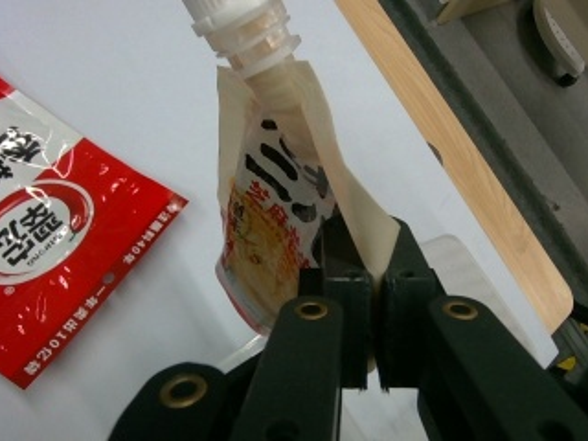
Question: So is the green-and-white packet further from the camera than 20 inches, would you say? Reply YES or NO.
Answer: I don't see any green-and-white packet in this image.

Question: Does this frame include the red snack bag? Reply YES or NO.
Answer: YES

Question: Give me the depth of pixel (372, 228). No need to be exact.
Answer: 3 inches

